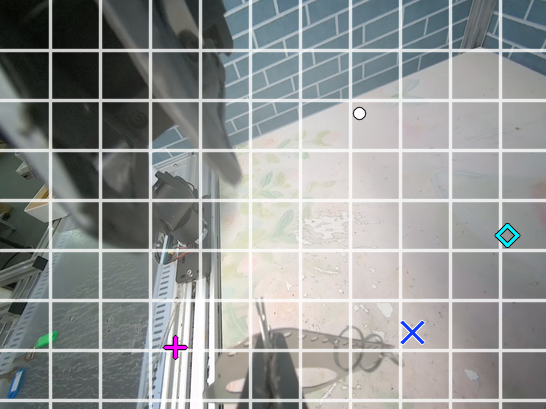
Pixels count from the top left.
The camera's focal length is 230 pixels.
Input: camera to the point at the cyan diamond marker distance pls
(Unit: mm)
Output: ~329 mm
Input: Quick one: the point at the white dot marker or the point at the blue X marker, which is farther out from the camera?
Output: the point at the white dot marker
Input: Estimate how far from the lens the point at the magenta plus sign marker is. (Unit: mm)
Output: ~368 mm
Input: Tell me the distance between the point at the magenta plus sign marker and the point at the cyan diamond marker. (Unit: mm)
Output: ~522 mm
